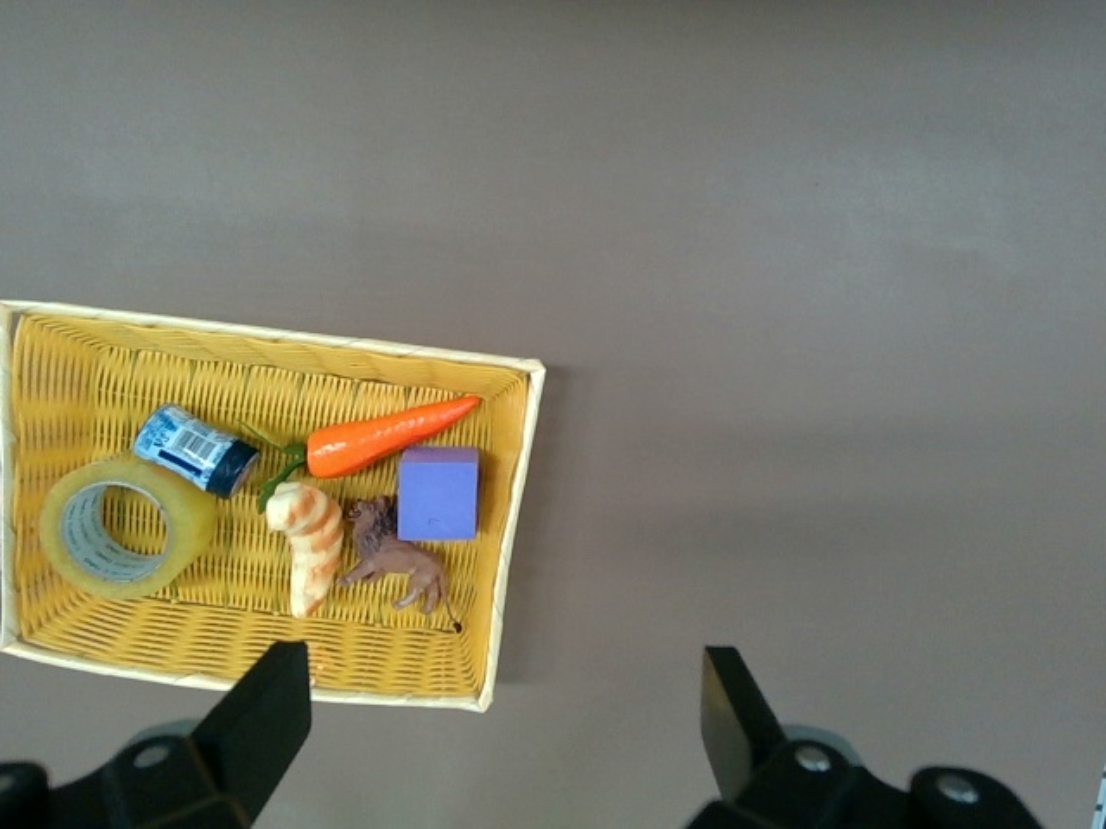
Does hugging the right side of the frame give more or less clearance from the tape at 78,544 than hugging the left side?
Answer:
more
Where should a text box go to avoid covering the yellow basket at 87,372, left or right?
Answer:
right
To reach the tape at 78,544 from the image centre, should the gripper move towards or away from the image's left edge?
Answer:
towards
